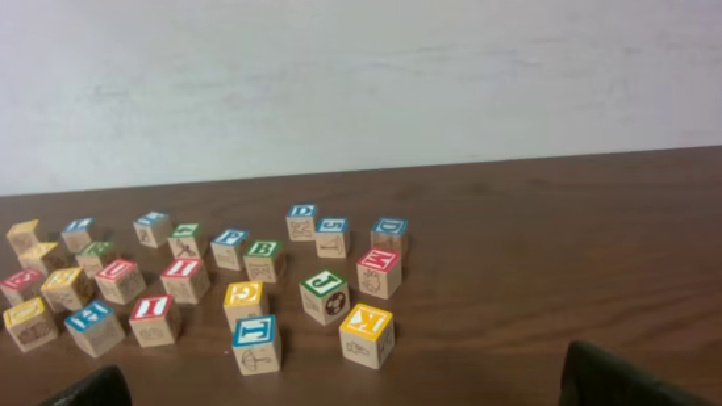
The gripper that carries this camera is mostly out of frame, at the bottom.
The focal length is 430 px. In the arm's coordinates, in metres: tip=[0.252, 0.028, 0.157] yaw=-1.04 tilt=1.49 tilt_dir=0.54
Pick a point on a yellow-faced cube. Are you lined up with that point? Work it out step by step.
Yellow-faced cube: pixel (28, 319)
Going straight down, the gripper lands: below the picture
Gap right in the picture ≈ -0.275 m
Gap up in the picture ≈ 0.210 m
Picture right, in the arm's axes = (cos(yaw), sin(yaw)) = (cos(-1.04), sin(-1.04)) = (0.506, -0.862)
Picture up, in the arm's axes = (-sin(yaw), cos(yaw)) = (0.862, 0.506)
Move = gap right * picture right + gap up * picture up = -0.275 * (0.506, -0.862) + 0.210 * (0.862, 0.506) = (0.042, 0.343) m
New position = tip + move = (0.252, 0.028) + (0.042, 0.343) = (0.294, 0.371) m
Length of the move = sqrt(0.042^2 + 0.343^2) = 0.346 m
Lined up (within 0.02 m)? 0.346 >= 0.02, so no
